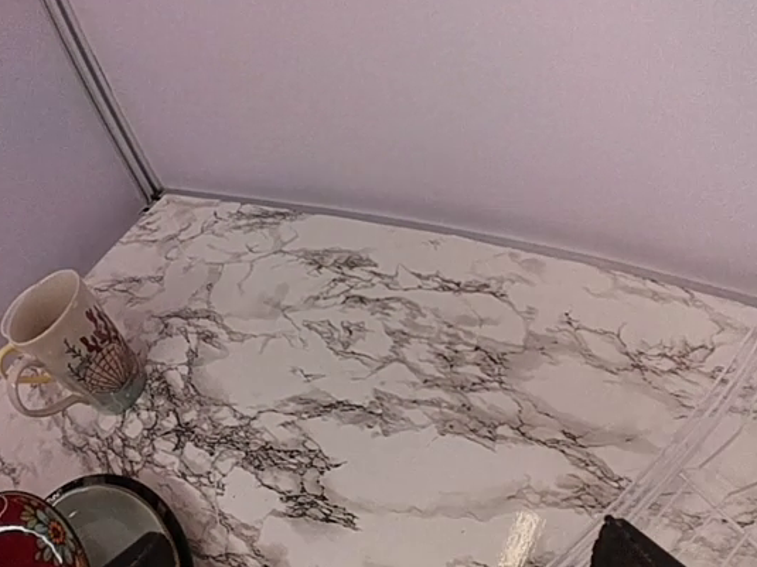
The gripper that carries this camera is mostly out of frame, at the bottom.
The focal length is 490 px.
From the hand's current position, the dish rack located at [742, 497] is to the right.
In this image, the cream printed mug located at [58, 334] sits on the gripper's left.
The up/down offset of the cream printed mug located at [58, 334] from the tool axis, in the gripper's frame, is 84 mm down.
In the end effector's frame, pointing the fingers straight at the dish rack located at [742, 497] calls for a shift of 280 mm right and 159 mm down.
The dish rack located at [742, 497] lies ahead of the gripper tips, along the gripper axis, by 131 mm.
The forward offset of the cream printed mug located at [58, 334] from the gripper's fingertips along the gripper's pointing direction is 259 mm.
